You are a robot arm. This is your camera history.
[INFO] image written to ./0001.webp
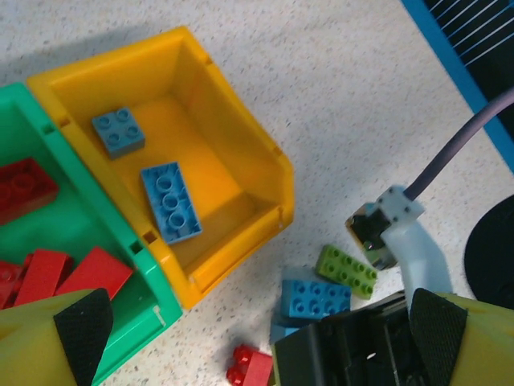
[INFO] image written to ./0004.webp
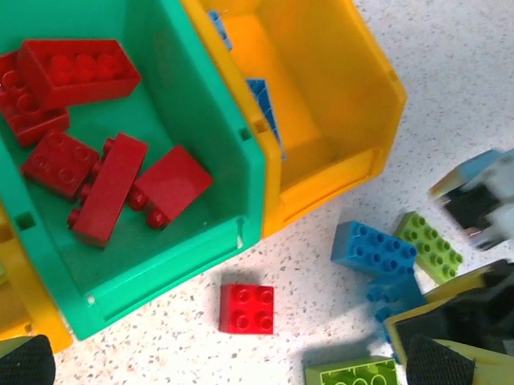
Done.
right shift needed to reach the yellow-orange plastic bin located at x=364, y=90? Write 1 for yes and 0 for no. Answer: 1
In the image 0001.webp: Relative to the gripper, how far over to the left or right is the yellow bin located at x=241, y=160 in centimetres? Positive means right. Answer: -1.8
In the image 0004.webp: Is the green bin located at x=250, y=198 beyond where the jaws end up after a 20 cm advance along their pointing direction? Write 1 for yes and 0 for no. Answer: 0
